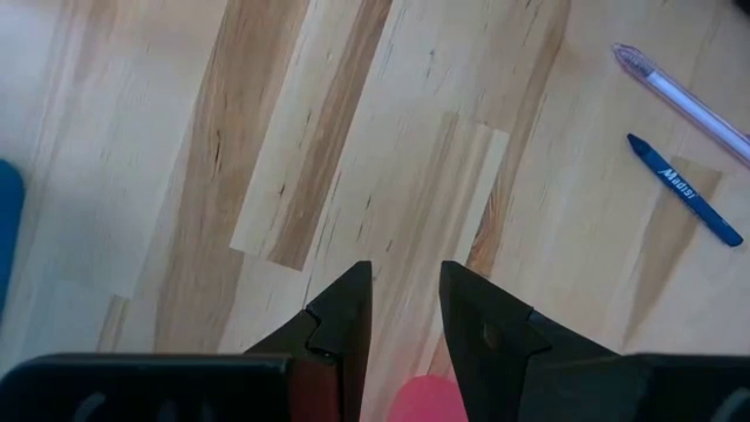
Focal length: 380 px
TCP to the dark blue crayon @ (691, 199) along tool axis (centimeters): 11
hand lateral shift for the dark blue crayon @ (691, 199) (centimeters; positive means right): +17
